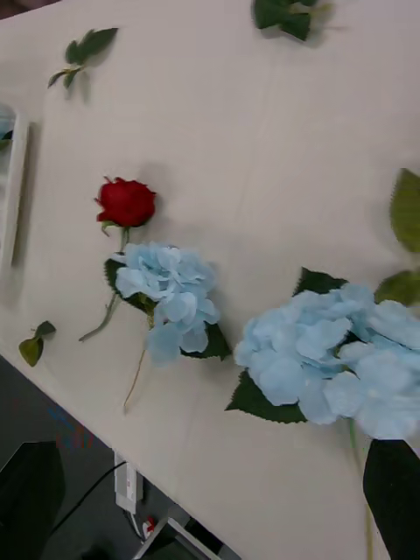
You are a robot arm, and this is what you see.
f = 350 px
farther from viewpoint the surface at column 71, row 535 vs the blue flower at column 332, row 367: The surface at column 71, row 535
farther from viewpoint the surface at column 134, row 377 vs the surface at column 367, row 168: The surface at column 134, row 377
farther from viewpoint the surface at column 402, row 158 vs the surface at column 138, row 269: The surface at column 138, row 269
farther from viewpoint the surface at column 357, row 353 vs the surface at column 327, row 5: The surface at column 327, row 5
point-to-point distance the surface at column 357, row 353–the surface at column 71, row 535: 2.34 m
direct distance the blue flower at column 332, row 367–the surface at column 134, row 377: 0.35 m
